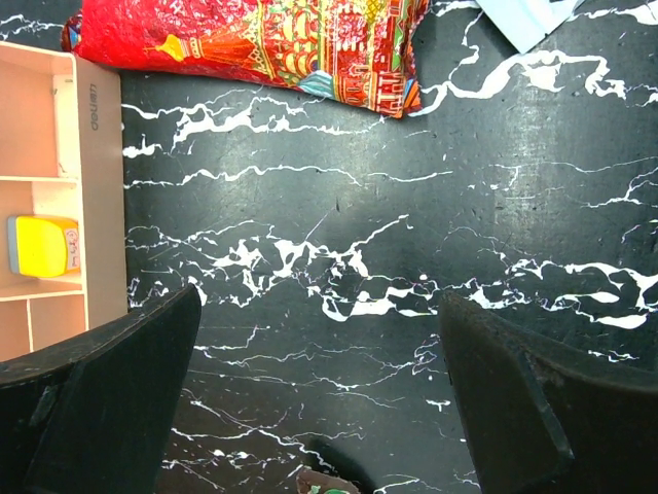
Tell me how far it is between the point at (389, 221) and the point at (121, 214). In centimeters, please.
20.8 cm
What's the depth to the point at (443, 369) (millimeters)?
279 mm
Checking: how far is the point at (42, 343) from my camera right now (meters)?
0.289 m
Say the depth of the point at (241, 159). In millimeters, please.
290 mm
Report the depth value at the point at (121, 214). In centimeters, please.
31.7 cm
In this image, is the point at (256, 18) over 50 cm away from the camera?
no
